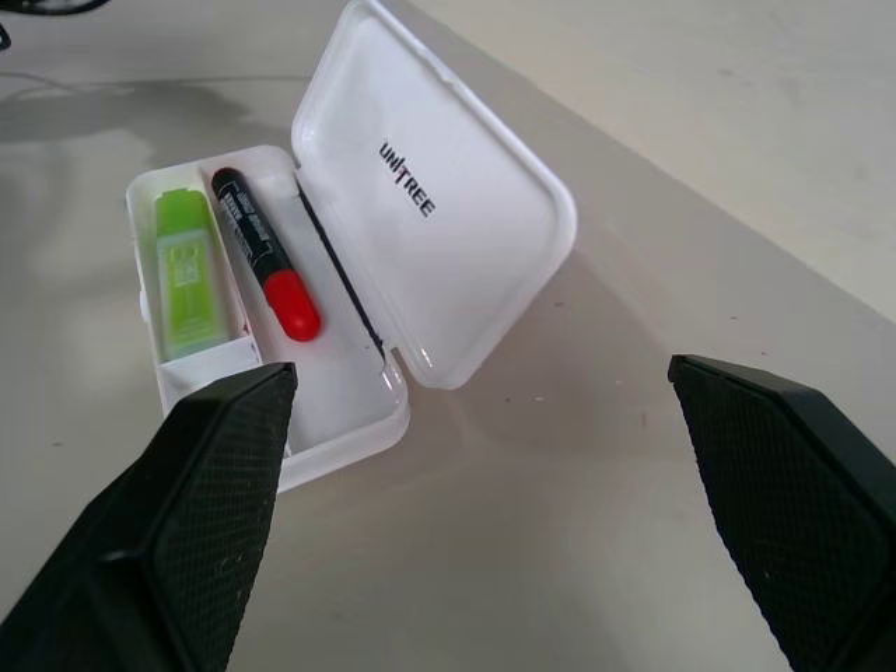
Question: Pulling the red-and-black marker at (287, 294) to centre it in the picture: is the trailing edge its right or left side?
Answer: left

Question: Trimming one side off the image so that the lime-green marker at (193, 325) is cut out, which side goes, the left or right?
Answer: left

